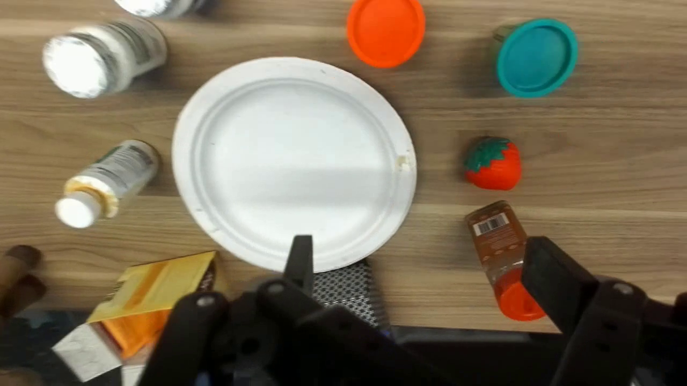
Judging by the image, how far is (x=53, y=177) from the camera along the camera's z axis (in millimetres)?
394

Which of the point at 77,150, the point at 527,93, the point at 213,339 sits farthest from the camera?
the point at 77,150

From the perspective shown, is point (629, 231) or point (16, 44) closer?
point (16, 44)

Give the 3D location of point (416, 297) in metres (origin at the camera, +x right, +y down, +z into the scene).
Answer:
(0.080, 0.115, 0.445)

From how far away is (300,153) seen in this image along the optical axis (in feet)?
1.189

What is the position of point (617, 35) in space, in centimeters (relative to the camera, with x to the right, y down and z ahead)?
(20.6, -12.1, 29.9)

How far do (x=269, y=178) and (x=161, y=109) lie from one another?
0.367 ft

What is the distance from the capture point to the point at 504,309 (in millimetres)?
301

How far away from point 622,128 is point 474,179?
13.4 cm

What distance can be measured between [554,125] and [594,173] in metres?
0.065

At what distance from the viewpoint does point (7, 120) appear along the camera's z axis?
366mm

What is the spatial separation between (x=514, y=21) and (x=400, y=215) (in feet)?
0.601

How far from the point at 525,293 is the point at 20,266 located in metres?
0.503

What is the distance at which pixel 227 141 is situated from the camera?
14.22 inches

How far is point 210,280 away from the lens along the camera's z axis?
1.318 ft

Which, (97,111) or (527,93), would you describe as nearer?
(527,93)

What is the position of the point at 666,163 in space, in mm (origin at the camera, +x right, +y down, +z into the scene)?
(282, -28, 346)

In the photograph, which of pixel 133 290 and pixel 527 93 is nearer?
pixel 527 93

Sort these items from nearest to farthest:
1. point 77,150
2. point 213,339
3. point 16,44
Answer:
point 213,339
point 16,44
point 77,150

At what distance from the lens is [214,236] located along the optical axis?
0.392 metres

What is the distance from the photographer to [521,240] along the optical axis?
32.0cm

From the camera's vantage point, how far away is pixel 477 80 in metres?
0.322

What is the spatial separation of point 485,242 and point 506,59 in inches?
6.05
